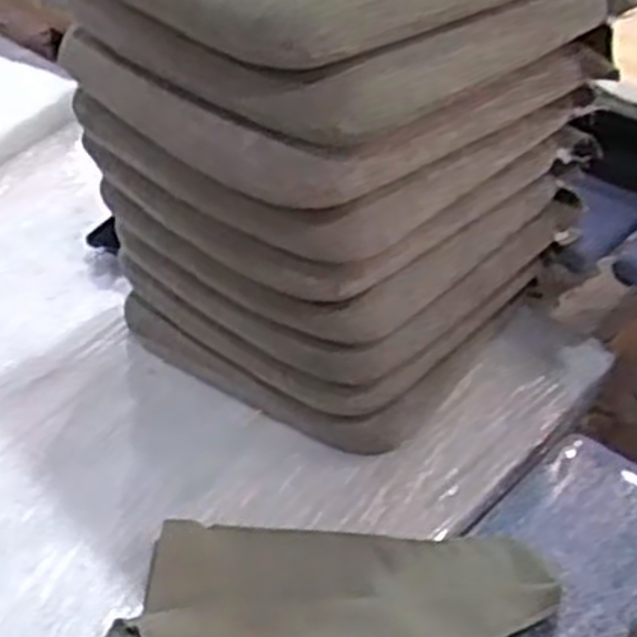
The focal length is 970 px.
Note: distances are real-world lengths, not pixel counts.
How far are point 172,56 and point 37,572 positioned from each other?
1.805 feet

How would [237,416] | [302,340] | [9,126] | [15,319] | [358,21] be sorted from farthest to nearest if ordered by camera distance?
[9,126], [15,319], [237,416], [302,340], [358,21]

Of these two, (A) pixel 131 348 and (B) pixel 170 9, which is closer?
(B) pixel 170 9

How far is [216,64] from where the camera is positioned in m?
0.879

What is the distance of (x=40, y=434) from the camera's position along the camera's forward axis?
1161 millimetres

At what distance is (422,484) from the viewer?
3.671ft

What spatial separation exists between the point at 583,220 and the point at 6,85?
101.4cm

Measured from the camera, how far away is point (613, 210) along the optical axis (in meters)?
1.274

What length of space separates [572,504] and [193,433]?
0.450 m

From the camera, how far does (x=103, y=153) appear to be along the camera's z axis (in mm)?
1106

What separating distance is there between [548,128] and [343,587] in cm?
54.1

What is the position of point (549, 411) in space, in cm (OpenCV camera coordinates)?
(29.0, 12.0, 123.3)

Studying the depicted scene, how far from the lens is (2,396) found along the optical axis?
1212 mm

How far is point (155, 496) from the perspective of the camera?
1087 mm

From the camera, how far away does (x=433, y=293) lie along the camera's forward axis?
1.067 metres

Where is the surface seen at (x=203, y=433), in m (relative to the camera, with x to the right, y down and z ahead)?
(-0.140, 0.141, 1.169)

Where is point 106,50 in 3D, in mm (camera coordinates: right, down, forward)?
(-214, -267, 996)

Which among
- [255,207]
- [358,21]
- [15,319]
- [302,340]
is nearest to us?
[358,21]

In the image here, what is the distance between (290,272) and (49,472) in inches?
15.36

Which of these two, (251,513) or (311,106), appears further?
(251,513)

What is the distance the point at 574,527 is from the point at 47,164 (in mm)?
1018

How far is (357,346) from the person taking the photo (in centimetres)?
104.4

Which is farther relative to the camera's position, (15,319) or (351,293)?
(15,319)
